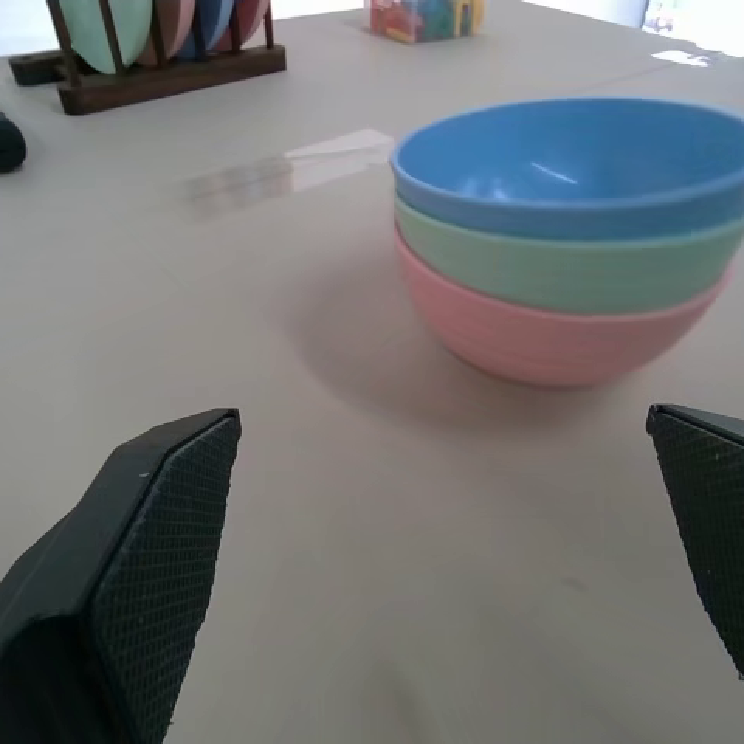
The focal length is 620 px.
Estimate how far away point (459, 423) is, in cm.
23.5
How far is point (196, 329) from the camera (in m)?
0.28
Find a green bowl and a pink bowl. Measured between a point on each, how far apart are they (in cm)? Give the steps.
Green bowl: at (571, 256), depth ≈ 18.4 cm
Pink bowl: at (558, 324), depth ≈ 19.9 cm
Gap across the image ≈ 1.9 cm
Depth gap = 19.9 − 18.4 = 1.5 cm
Distance = √(gap across the image² + depth gap²) = √(1.9² + 1.5²) = 2.4 cm
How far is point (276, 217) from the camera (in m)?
0.37
